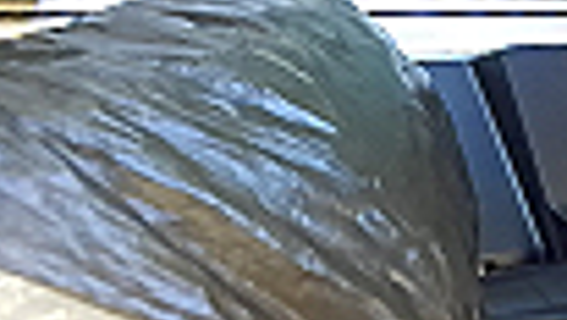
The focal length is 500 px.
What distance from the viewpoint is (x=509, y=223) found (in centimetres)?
50.3

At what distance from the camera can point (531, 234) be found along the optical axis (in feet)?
1.626

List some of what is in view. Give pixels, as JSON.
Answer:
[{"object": "dark trash bag", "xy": [250, 190]}]

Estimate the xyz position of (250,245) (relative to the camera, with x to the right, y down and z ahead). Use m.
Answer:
(-0.009, 0.023, 0.136)

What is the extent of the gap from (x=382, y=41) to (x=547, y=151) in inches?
15.10

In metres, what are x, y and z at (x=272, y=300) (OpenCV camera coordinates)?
(-0.003, 0.037, 0.132)

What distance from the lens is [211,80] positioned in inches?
7.79

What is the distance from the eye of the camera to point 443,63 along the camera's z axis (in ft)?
1.965

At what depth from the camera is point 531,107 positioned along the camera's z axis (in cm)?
53.1

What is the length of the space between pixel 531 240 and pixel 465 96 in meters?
0.186

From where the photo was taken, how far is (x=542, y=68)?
55.3cm

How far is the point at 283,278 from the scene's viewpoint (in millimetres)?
134

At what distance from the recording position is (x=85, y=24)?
18.5 centimetres

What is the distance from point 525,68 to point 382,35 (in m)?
0.408
